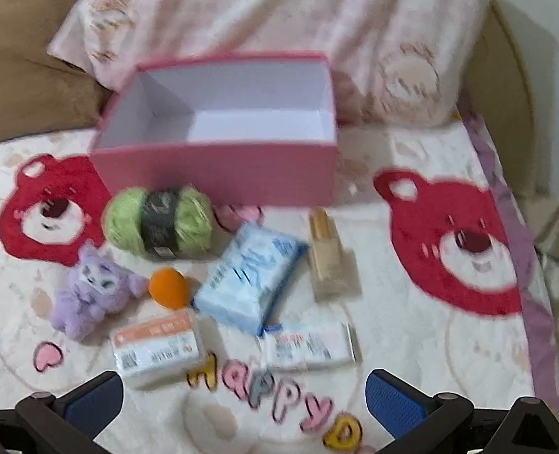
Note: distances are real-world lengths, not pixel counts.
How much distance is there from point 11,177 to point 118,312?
0.374 meters

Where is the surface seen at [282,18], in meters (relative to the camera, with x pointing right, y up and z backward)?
(0.011, 0.319, -0.511)

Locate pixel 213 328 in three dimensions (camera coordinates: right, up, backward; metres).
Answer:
(-0.067, -0.103, -0.372)

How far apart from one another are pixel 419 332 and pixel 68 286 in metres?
0.386

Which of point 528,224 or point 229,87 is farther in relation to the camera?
point 528,224

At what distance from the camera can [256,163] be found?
16.19 inches

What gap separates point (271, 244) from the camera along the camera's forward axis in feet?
1.378

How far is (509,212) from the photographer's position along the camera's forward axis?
0.468 m

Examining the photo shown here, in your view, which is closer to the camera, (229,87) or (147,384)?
(147,384)

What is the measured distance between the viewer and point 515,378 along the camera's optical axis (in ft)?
1.057

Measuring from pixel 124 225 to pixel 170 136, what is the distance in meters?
0.223

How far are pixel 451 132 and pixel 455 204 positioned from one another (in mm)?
164

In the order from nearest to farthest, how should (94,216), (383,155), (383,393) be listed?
(383,393) < (94,216) < (383,155)

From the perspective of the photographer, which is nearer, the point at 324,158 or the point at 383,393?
the point at 383,393

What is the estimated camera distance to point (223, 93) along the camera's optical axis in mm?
563

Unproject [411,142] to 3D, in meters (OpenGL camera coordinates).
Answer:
(0.203, 0.135, -0.551)

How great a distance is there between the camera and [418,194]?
0.482 metres

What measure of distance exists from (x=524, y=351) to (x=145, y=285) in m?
0.430

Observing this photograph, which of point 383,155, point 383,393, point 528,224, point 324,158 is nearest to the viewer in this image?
point 383,393

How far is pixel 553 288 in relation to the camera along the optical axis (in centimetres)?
64.1

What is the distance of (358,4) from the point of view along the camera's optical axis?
47.5 cm

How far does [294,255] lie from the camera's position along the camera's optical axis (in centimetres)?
41.4

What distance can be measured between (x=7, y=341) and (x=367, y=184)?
1.632 ft
